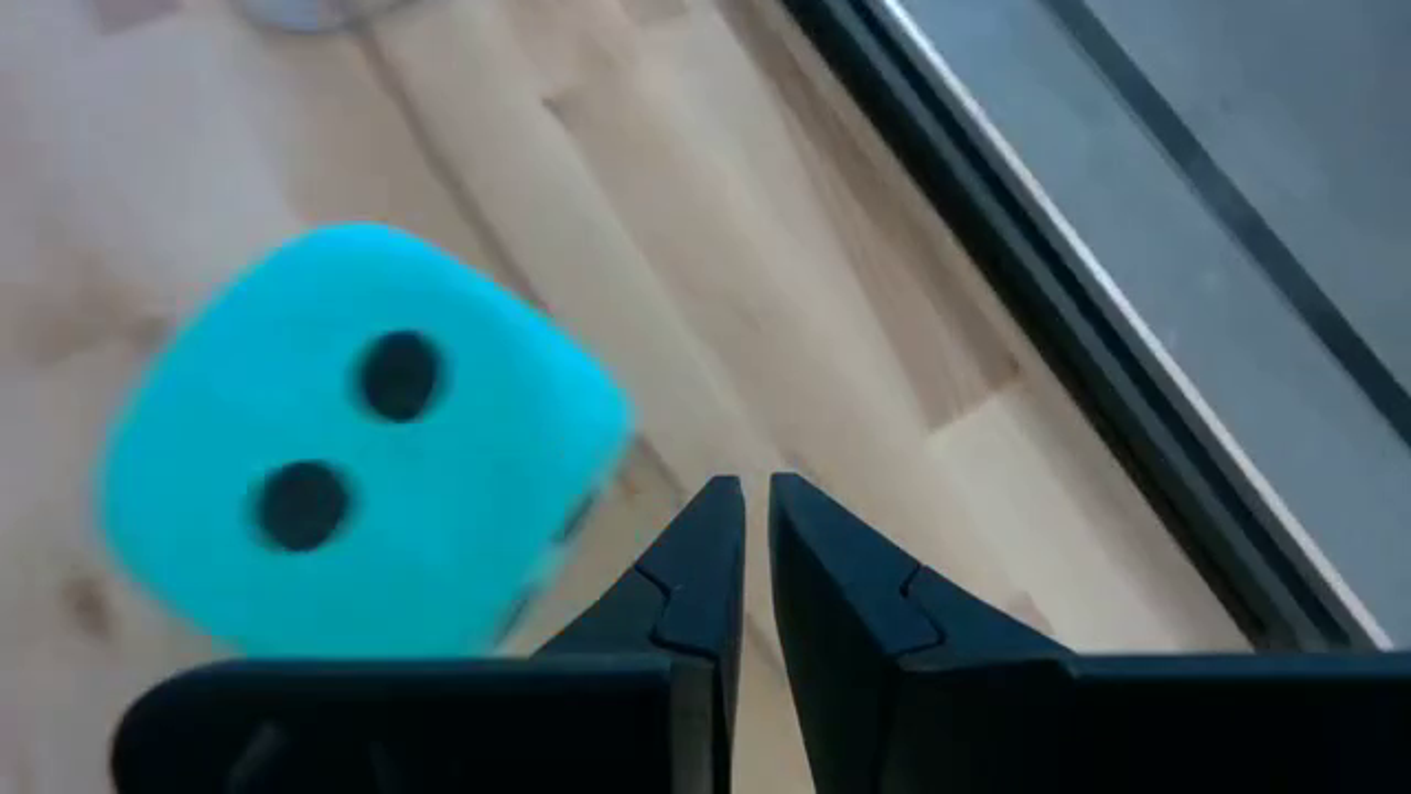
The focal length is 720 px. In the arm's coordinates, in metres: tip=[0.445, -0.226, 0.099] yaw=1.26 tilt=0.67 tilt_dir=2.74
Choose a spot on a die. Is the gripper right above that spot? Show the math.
Die: at (369, 440)
Going straight down, the gripper lands at: (709, 563)
Error right in the picture ≈ -0.070 m
Error up in the picture ≈ 0.015 m
Picture right, in the arm's axes = (cos(yaw), sin(yaw)) = (cos(1.26), sin(1.26)) = (0.306, 0.952)
Picture up, in the arm's axes = (-sin(yaw), cos(yaw)) = (-0.952, 0.306)
Move = error right × picture right + error up × picture up = -0.070 × (0.306, 0.952) + 0.015 × (-0.952, 0.306) = (-0.036, -0.062) m
Target = tip + move = (0.445, -0.226) + (-0.036, -0.062) = (0.409, -0.288) m
Length of the move = √((-0.036)² + (-0.062)²) = 0.072 m
Lined up (within 0.02 m)? 0.072 ≥ 0.02, so no
